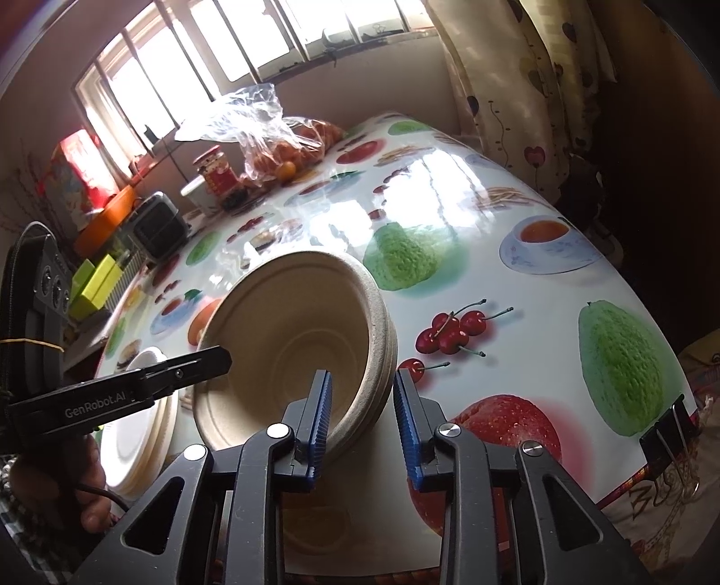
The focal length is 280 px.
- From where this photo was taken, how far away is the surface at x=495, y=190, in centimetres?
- Maybe 23.7 centimetres.
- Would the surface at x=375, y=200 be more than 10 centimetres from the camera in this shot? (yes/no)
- yes
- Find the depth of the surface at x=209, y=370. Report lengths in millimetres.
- It's about 146 millimetres away.
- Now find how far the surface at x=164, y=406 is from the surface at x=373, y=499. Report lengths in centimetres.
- It's about 19.3 centimetres.
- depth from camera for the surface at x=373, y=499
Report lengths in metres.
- Maybe 0.124 metres.
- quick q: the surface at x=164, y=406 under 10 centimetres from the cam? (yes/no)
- no
